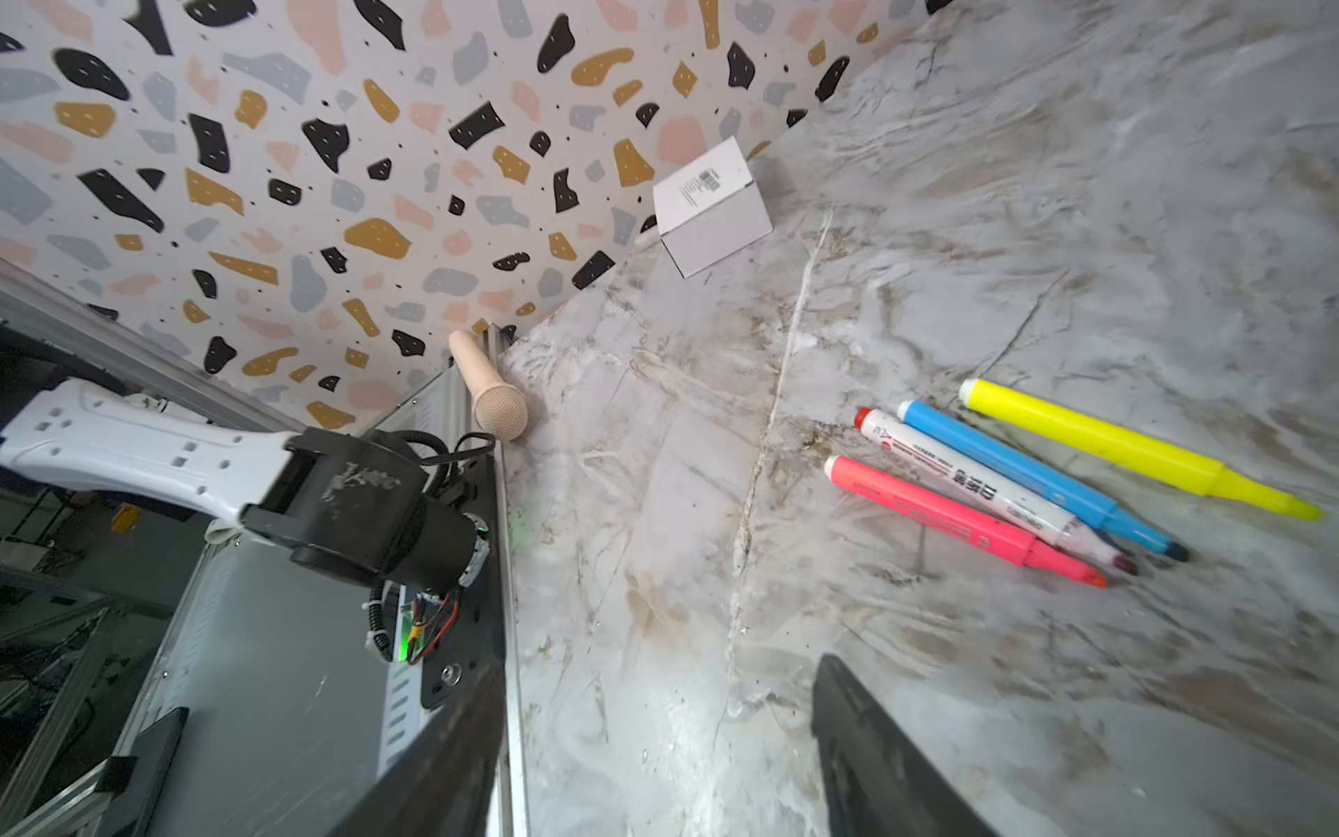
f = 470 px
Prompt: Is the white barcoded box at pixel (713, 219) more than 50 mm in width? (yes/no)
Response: yes

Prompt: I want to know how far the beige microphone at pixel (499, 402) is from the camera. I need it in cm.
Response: Estimated at 43.4 cm.

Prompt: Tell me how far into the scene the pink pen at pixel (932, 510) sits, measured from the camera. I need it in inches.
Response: Estimated at 9.1 in.

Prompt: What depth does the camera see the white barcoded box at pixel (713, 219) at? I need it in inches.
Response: The depth is 16.2 in.

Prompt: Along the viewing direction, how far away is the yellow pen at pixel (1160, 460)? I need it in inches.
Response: Roughly 7.8 in.

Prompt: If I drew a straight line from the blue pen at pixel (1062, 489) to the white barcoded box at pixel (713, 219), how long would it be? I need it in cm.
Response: About 30.8 cm.

